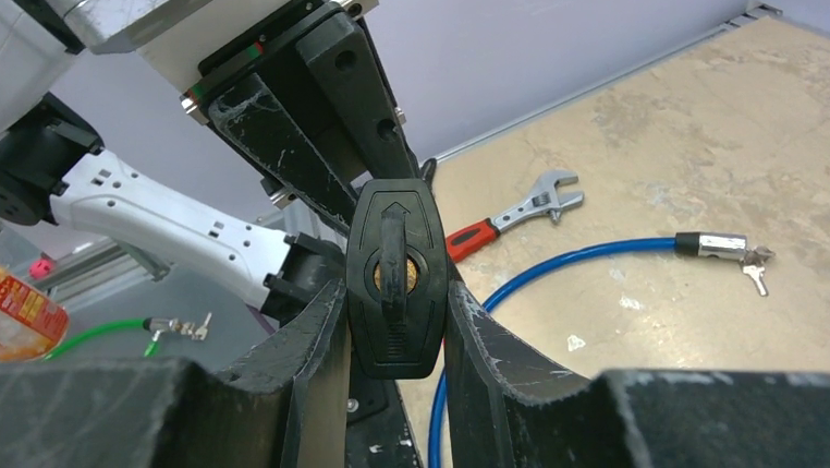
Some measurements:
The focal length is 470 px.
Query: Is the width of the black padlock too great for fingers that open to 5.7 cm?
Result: No
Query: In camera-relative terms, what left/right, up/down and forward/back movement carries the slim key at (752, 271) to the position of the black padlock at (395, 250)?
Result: Left: 33.7 cm, up: 4.7 cm, back: 32.8 cm
